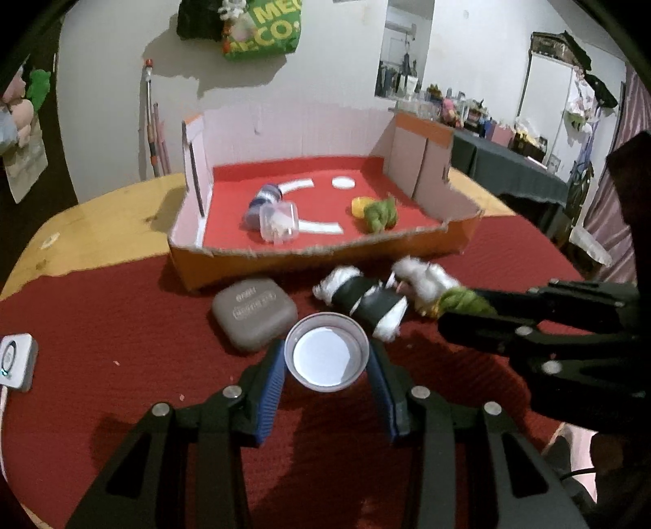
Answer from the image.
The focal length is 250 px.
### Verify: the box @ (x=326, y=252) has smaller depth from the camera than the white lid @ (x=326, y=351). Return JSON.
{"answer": false}

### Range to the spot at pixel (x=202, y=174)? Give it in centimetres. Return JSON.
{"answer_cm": 25.5}

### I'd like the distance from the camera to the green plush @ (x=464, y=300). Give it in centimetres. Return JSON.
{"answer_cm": 11.7}

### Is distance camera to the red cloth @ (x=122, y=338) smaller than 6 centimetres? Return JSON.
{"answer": false}

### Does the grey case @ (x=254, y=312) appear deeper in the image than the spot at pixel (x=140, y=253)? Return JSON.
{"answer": false}

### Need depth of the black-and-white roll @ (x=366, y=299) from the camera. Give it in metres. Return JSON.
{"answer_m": 0.160}

